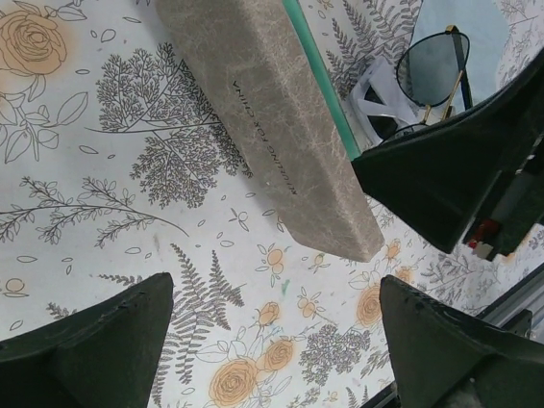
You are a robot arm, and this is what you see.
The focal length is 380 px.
The camera depth at the light blue soft cloth at <479, 18> is 34.6 cm.
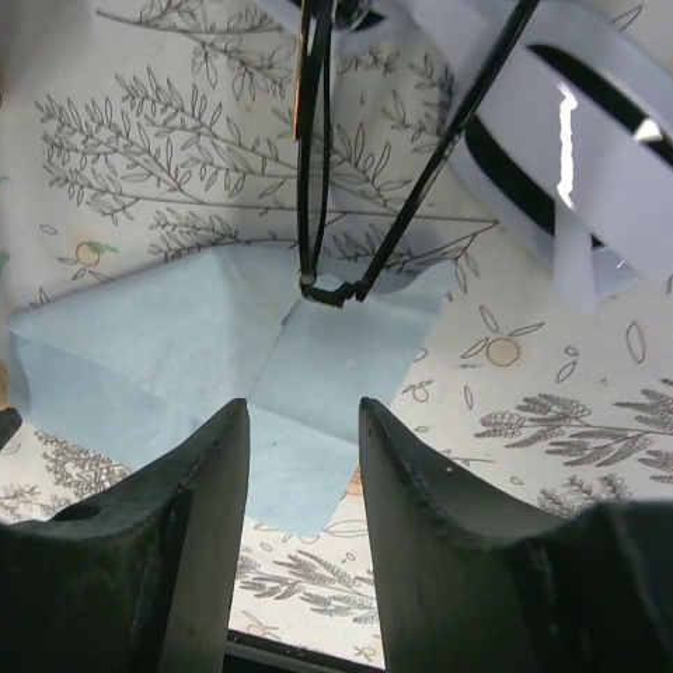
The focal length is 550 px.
The camera depth at the light blue soft cloth at <122, 365> is 19.4 cm.
